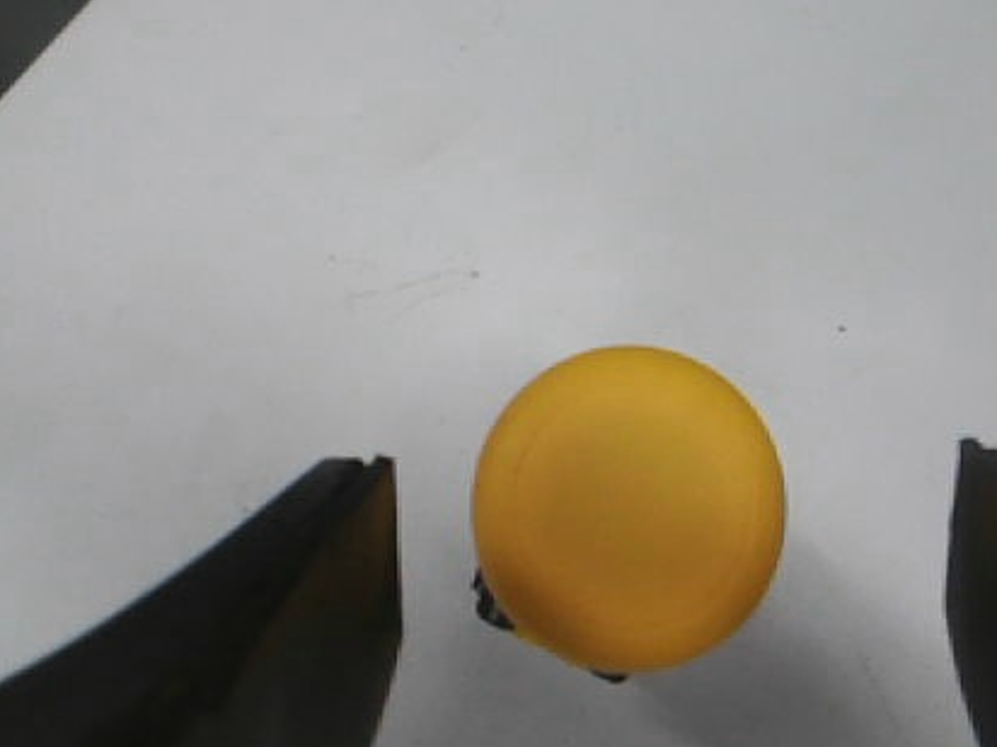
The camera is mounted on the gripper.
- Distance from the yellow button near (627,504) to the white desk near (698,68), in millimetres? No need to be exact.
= 121
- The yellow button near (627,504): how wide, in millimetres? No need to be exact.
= 38
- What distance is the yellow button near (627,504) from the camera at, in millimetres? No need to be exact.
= 143
